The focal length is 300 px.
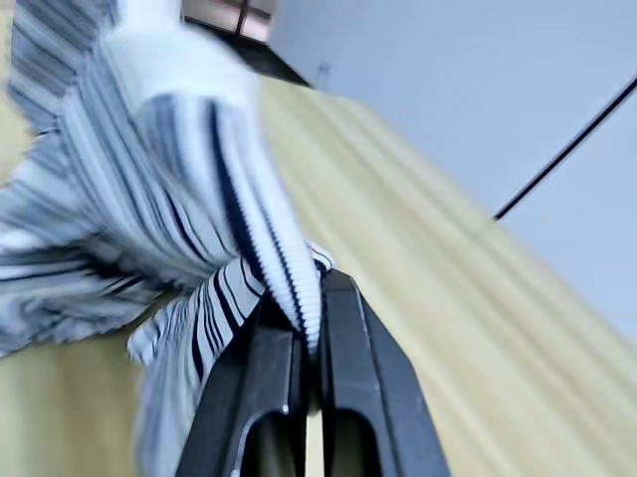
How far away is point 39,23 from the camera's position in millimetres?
127

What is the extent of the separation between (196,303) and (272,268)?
0.081 meters

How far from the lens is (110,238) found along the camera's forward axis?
0.144 meters

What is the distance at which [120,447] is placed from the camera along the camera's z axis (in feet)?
0.556

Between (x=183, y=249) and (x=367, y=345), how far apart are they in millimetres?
93

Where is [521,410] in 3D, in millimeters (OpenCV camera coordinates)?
(219, 166, 326)

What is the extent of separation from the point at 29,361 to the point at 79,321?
1.34 inches

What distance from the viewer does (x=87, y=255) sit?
0.518 feet

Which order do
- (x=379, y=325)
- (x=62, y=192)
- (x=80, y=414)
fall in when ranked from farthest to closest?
(x=80, y=414)
(x=62, y=192)
(x=379, y=325)

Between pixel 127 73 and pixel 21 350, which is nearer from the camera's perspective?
pixel 127 73

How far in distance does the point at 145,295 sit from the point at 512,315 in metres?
0.496

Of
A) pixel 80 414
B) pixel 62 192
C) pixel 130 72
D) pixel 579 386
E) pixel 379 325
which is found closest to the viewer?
pixel 379 325

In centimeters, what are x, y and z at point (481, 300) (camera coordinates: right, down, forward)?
(24.6, 6.6, 45.6)

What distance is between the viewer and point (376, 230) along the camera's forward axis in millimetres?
467

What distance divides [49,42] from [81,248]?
0.095 m

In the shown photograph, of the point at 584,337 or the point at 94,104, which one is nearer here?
the point at 94,104

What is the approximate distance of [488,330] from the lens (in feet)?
1.337

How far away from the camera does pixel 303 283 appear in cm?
6.6

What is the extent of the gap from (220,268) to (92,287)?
0.100m

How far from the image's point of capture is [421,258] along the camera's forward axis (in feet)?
1.527

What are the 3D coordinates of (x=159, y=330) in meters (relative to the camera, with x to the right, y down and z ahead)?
(-0.092, 0.043, 0.176)

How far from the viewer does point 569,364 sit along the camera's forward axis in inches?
17.38

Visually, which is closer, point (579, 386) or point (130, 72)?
point (130, 72)
